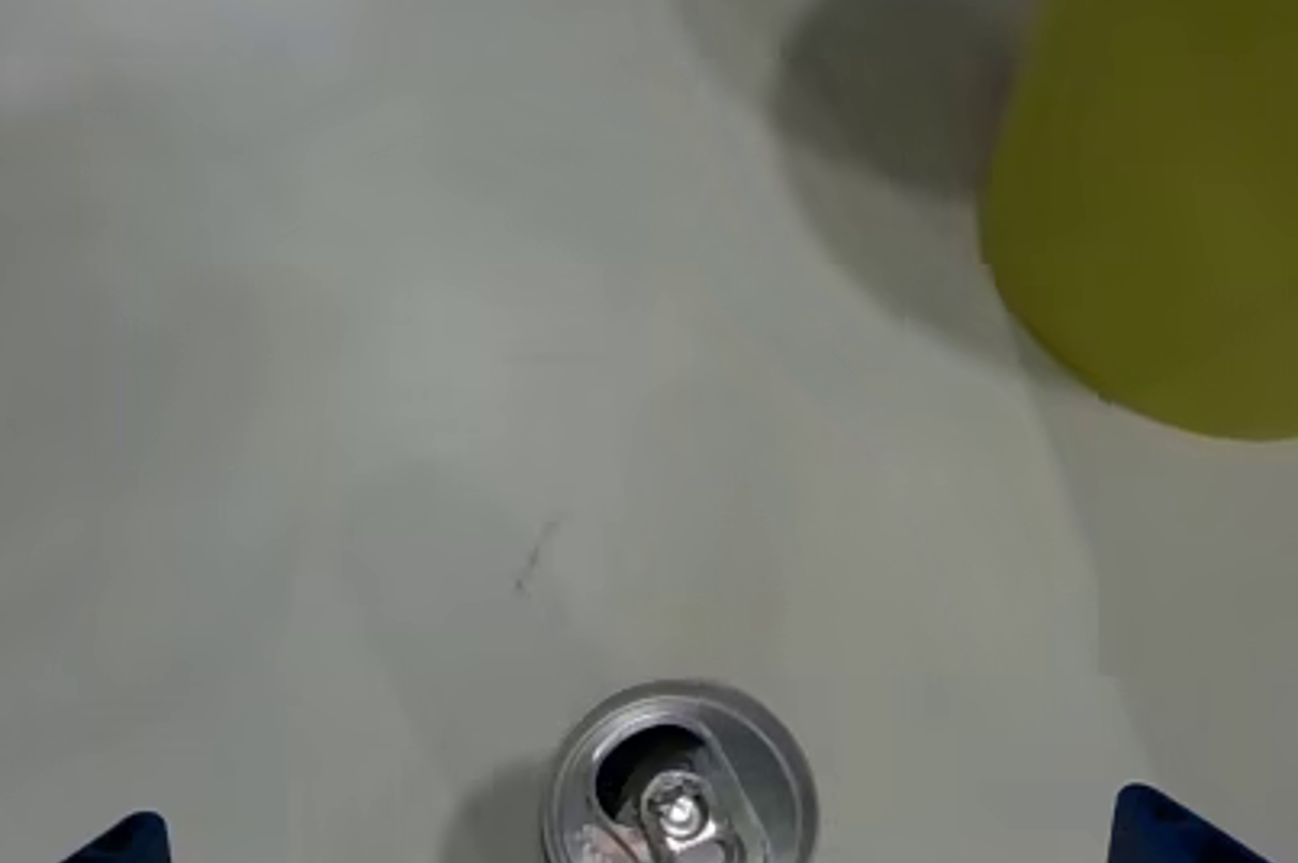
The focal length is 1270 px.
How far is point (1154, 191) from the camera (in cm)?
34.3
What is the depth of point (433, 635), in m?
0.354
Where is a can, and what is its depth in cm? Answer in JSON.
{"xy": [649, 832], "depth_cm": 23.4}
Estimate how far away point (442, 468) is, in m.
0.380
